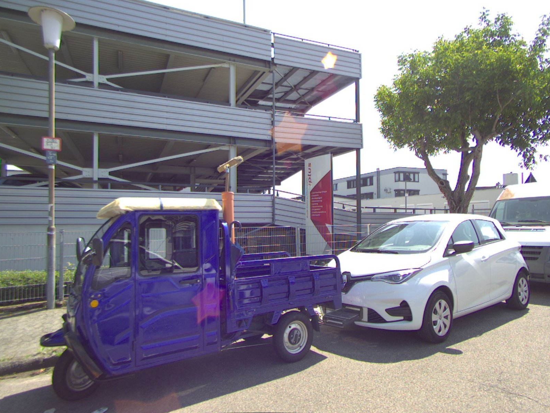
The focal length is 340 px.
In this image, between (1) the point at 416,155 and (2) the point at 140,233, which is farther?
(1) the point at 416,155

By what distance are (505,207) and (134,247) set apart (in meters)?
9.23

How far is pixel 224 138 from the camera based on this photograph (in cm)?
1268

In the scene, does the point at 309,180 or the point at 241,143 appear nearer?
the point at 309,180

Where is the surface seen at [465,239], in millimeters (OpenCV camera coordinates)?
(2971, 499, 5389)

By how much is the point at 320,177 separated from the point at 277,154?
8434 millimetres

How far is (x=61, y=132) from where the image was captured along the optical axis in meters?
10.4

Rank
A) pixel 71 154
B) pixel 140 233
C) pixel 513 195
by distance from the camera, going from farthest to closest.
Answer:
pixel 71 154
pixel 513 195
pixel 140 233

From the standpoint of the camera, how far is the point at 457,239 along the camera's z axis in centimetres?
546

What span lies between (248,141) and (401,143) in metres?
10.8

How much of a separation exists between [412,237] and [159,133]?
9.03 meters

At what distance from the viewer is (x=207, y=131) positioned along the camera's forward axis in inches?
482

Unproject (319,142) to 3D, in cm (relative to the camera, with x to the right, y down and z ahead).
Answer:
(184, -256, 1417)

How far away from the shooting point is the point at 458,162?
1653 cm

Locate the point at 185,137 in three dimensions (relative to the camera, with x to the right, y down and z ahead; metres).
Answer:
(-3.22, -2.38, 12.00)

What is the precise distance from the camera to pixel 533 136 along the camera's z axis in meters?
14.7

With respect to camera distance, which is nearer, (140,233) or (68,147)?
(140,233)

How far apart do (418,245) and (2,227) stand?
36.2 feet

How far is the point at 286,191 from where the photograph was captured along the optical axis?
1374cm

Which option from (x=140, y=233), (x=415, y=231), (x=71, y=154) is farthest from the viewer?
(x=71, y=154)

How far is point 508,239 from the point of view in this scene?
5792 mm

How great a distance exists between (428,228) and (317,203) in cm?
319

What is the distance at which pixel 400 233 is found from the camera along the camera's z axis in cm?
622
